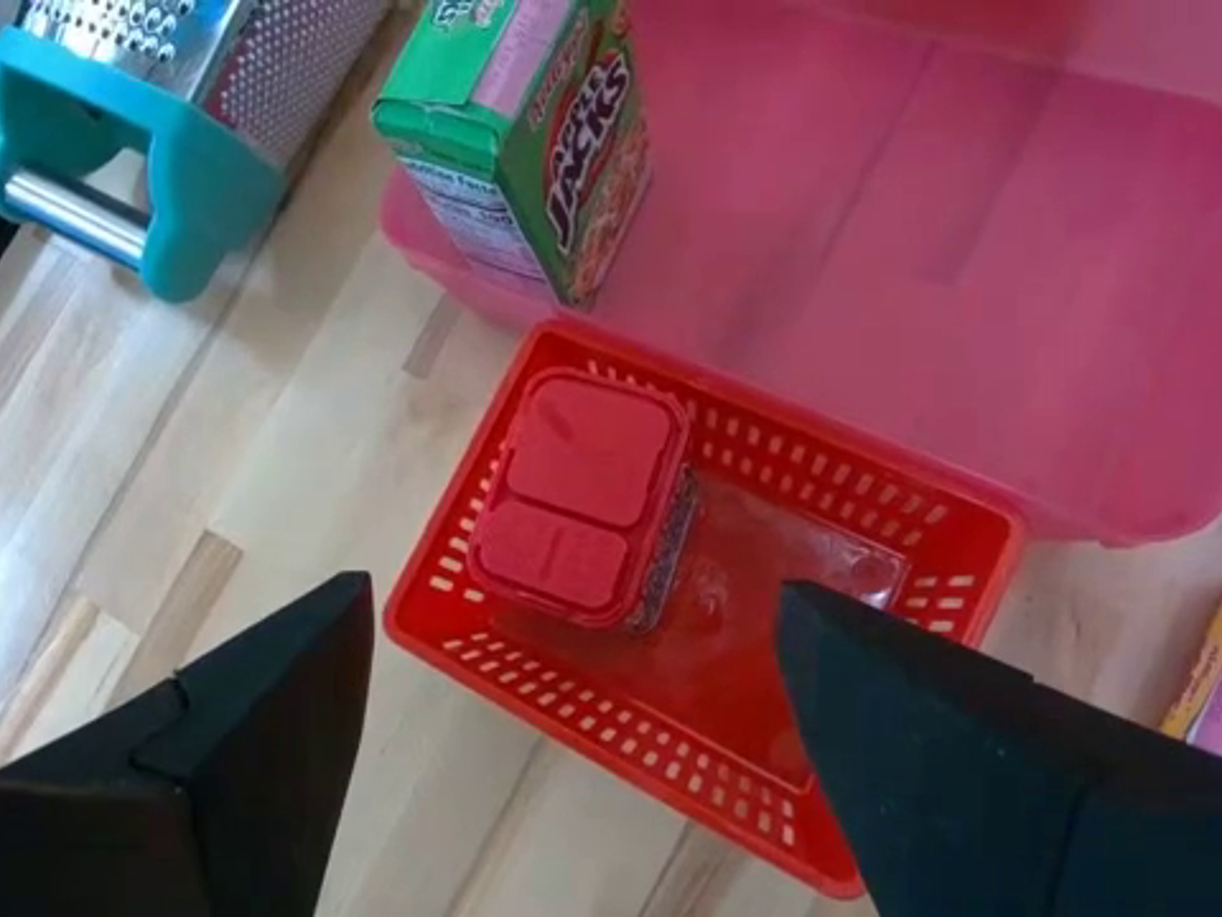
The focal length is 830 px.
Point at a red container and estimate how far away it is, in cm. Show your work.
Position in the image: (581, 495)
Edge pixels: (542, 606), (621, 383)
Size in the image = √((621 − 542)² + (606 − 383)²) = 237 px
Real size ≈ 6.3 cm
Distance from the camera = focal length × real size / size in the image = 830 × 6.3 / 237 = 22.1 cm
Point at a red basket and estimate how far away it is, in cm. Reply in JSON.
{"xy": [660, 701], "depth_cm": 28.2}
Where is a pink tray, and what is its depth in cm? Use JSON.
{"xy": [971, 230], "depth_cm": 29.2}
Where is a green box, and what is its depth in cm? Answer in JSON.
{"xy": [507, 105], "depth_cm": 21.0}
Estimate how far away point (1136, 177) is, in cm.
28.2
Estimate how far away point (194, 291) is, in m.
0.342
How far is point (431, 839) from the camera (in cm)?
29.2
